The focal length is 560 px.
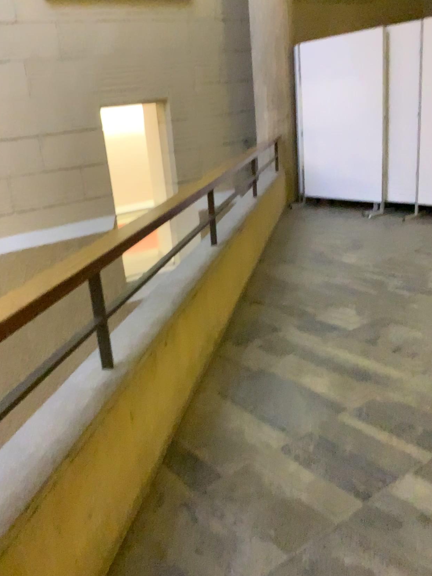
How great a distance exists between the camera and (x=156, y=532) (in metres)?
1.90

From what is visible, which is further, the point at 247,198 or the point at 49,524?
the point at 247,198

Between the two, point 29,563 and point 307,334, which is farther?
point 307,334

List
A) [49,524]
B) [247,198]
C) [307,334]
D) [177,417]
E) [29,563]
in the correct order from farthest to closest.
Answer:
[247,198] > [307,334] > [177,417] > [49,524] > [29,563]

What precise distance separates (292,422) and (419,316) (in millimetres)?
1487

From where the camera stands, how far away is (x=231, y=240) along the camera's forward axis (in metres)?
3.96

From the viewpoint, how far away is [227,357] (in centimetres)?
318

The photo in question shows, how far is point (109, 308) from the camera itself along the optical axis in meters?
2.24

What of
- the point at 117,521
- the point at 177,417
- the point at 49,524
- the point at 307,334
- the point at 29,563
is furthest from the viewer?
the point at 307,334

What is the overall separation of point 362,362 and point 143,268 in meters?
1.28

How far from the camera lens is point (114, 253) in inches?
79.0

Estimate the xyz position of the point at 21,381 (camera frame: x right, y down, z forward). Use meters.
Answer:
(-0.53, 0.25, 1.50)

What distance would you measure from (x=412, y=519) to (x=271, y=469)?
0.54 metres

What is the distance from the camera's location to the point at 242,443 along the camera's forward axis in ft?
7.74

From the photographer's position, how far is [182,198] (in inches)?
117

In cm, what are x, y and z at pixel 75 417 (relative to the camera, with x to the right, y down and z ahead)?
(-44, 41, 173)

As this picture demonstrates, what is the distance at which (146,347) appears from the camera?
2.20 m

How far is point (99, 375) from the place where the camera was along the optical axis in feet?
6.56

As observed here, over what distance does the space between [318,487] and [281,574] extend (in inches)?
16.7

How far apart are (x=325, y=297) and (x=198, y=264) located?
115 cm

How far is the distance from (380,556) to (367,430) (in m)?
0.69

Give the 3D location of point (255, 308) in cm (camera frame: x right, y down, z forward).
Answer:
(28, 14, 392)
